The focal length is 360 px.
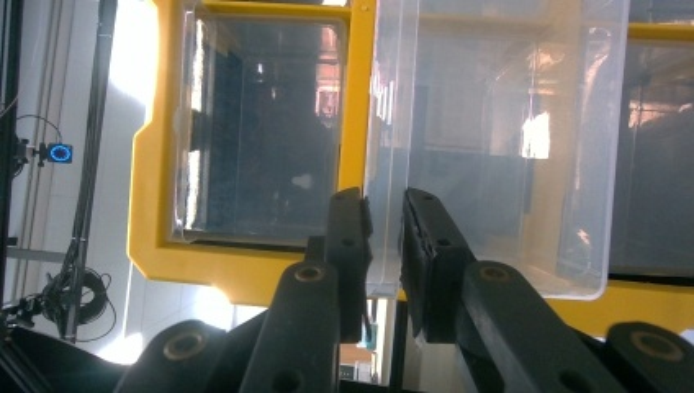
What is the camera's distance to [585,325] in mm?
154

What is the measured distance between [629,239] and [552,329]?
0.17 metres

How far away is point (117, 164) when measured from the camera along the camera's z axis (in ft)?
6.46

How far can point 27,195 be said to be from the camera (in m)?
2.04

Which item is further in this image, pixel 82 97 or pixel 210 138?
pixel 82 97

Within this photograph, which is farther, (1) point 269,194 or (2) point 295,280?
(1) point 269,194

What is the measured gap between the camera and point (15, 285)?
1915mm

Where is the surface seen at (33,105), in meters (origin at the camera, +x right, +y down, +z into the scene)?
(-1.756, -0.511, 1.973)

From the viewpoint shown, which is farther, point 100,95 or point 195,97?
point 100,95

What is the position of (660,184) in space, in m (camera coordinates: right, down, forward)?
(0.157, -0.006, 0.176)

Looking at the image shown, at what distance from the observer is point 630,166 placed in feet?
0.58

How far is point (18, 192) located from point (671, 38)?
107.96 inches

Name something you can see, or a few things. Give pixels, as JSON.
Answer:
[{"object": "blue ring light", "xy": [59, 153]}]

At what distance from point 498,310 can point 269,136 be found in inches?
5.79

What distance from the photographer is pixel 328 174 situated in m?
0.18

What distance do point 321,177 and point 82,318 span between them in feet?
7.14

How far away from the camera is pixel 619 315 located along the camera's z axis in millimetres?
159

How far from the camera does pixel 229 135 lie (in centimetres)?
18.3
